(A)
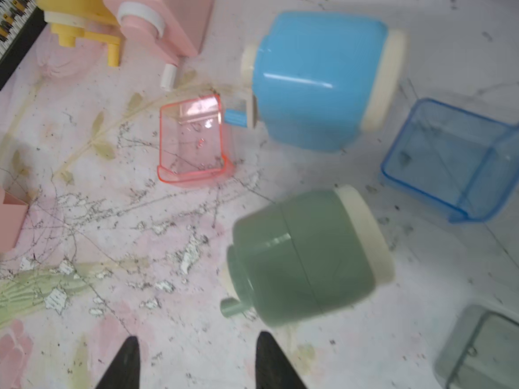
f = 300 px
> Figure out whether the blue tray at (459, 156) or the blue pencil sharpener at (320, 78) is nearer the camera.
The nearer one is the blue pencil sharpener.
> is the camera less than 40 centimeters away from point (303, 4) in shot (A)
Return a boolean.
True
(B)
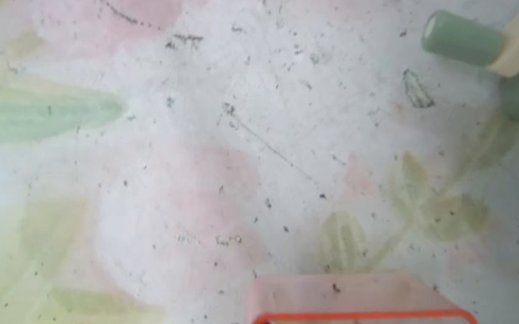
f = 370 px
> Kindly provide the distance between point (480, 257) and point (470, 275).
Estimated: 0.7 centimeters.
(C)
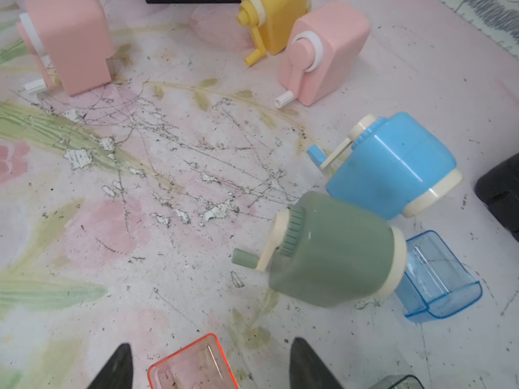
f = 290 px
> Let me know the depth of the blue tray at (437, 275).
28.8 centimeters or so.
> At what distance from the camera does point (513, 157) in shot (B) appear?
It's about 13.5 centimeters away.
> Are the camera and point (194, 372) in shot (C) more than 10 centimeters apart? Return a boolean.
True
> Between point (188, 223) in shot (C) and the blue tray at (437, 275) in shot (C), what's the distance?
Estimated: 22.6 centimeters.
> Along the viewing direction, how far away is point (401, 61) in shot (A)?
15.2 centimeters, roughly.
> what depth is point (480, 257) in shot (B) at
That's 13.6 centimeters.
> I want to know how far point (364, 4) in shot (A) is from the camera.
About 24.0 centimeters from the camera.
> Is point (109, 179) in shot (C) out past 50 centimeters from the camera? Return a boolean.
False
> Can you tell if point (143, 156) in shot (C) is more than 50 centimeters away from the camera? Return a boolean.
False
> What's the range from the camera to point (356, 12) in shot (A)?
Roughly 24.0 centimeters from the viewpoint.
